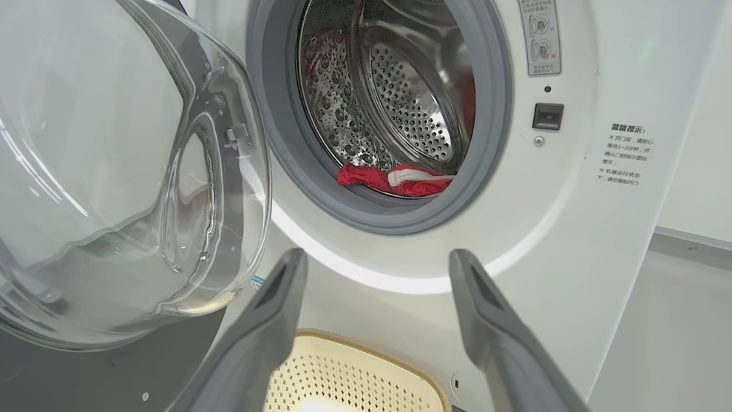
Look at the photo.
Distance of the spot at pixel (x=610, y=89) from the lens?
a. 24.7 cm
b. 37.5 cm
a. 24.7 cm
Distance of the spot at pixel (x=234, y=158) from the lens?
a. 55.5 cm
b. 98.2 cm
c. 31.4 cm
c. 31.4 cm
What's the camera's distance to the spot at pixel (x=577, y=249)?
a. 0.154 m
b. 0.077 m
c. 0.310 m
c. 0.310 m
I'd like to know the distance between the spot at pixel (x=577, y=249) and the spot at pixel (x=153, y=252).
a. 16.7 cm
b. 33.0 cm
b. 33.0 cm
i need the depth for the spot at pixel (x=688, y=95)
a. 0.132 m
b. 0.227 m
b. 0.227 m
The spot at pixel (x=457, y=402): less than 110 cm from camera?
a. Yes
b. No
a. Yes
